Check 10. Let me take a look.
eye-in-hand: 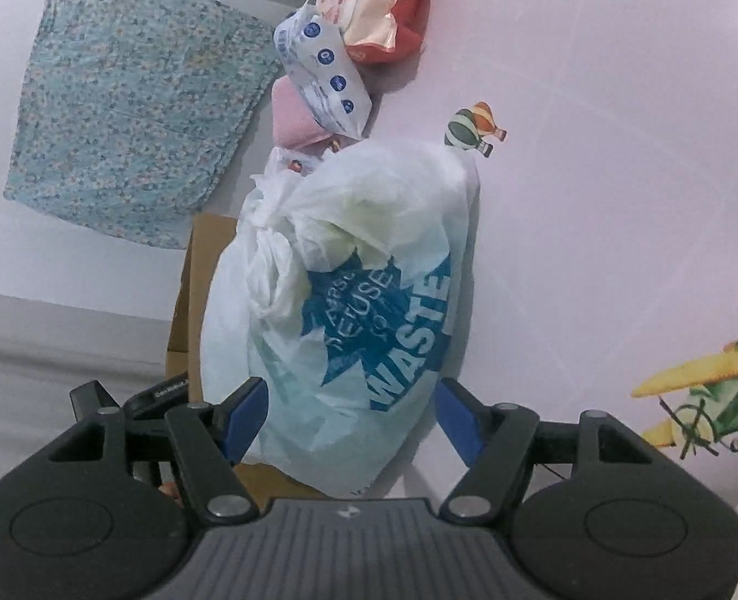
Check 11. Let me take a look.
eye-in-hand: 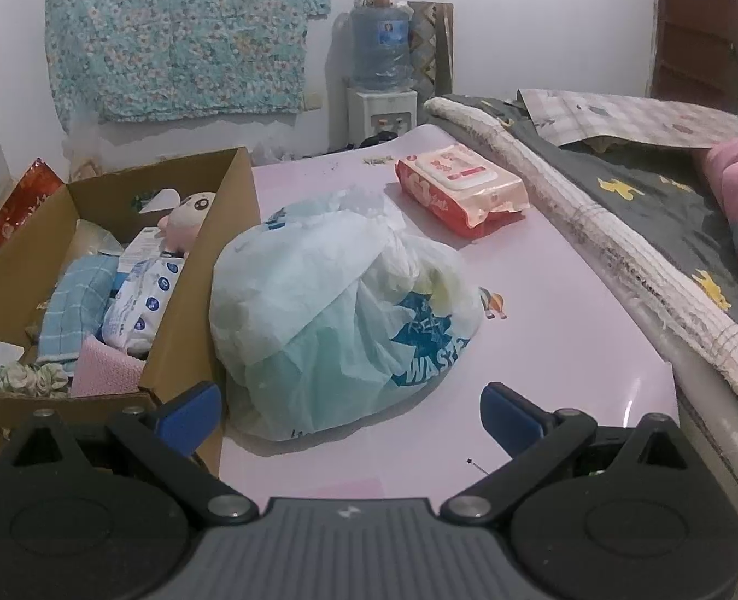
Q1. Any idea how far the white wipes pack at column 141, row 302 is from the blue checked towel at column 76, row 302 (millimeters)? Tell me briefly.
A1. Best guess: 104 mm.

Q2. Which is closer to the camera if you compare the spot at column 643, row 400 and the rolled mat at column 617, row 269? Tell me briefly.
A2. It's the spot at column 643, row 400.

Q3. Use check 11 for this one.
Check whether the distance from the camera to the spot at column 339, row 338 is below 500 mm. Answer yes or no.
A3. Yes.

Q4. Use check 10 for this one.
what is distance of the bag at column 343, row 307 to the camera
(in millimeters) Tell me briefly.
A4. Roughly 191 mm from the viewpoint.

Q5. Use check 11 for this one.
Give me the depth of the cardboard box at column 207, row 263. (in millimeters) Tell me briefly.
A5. That's 293 mm.

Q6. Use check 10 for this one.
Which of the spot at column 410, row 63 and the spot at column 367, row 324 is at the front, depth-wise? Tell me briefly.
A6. Closer: the spot at column 367, row 324

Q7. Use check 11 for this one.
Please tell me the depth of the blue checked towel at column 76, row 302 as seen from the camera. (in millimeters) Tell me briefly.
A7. It's 344 mm away.

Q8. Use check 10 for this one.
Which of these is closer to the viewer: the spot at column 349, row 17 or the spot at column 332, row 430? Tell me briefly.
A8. The spot at column 332, row 430.

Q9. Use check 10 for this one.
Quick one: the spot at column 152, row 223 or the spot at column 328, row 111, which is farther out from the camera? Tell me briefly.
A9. The spot at column 152, row 223 is deeper.

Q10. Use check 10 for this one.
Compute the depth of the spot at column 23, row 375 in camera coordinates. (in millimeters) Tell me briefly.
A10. Depth: 1288 mm.

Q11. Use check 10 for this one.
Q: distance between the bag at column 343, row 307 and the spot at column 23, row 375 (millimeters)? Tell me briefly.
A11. Roughly 1906 mm.

